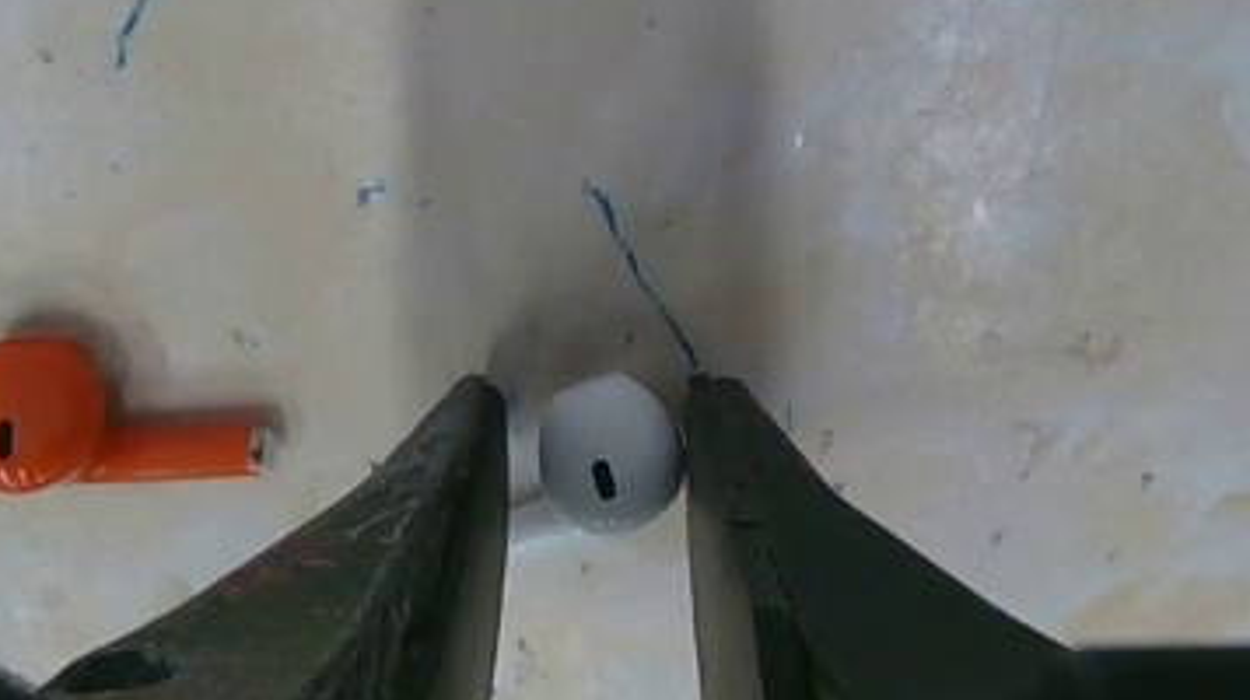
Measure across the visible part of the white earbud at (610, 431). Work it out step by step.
Physical span ≈ 1.6 cm
Edge pixels: (610, 376), (610, 530)
Apparent span = 530 − 376 = 154 px
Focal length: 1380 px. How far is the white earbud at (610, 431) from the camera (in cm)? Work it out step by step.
Depth = focal length × physical span ÷ apparent span = 1380 × 1.6 ÷ 154 = 14.3 cm
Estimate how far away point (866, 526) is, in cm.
9.9
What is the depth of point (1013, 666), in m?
0.07
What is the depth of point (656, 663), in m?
0.17
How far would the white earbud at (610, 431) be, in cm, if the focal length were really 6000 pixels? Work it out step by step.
Depth = focal length × physical span ÷ apparent span = 6000 × 1.6 ÷ 154 = 62.3 cm
